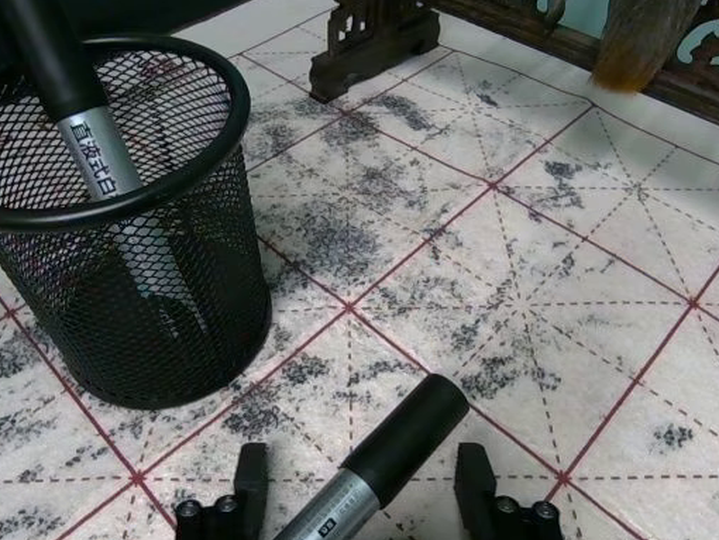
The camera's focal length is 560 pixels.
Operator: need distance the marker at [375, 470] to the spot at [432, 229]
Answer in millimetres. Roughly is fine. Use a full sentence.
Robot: The marker at [375, 470] and the spot at [432, 229] sit about 123 millimeters from each other.
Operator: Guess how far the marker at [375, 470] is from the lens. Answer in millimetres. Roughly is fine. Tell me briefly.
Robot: The scene depth at the marker at [375, 470] is 169 millimeters.
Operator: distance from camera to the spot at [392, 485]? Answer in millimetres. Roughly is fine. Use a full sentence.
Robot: The camera is separated from the spot at [392, 485] by 171 millimeters.
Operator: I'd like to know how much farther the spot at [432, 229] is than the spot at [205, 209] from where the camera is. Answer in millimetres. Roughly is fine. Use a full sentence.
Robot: The range offset of the spot at [432, 229] beyond the spot at [205, 209] is 108 millimeters.
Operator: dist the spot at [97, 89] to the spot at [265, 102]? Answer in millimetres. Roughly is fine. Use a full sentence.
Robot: A string stretched from the spot at [97, 89] to the spot at [265, 102] would measure 166 millimeters.
